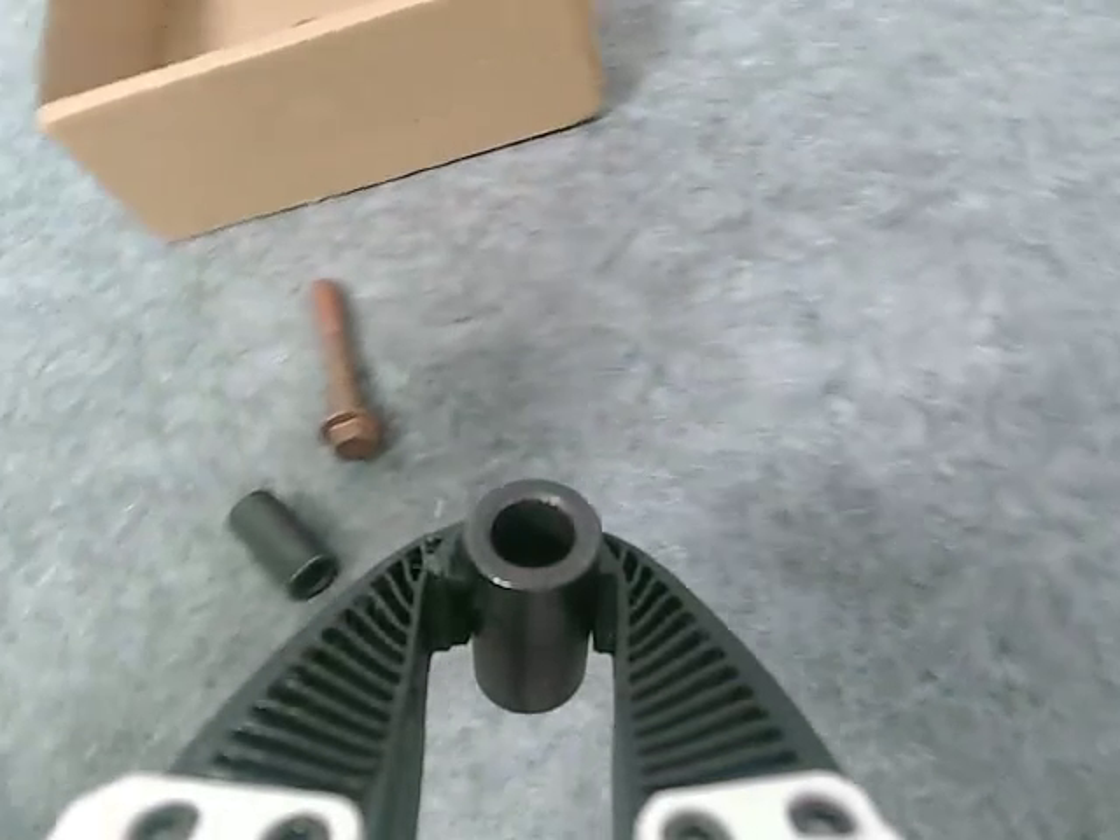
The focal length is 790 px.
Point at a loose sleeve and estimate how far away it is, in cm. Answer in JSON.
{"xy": [286, 543], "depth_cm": 23.4}
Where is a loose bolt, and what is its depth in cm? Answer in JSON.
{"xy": [340, 373], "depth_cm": 26.5}
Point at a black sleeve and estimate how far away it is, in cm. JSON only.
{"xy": [532, 543], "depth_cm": 11.3}
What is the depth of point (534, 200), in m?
0.30
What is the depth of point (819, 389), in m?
0.24
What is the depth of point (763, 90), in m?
0.30
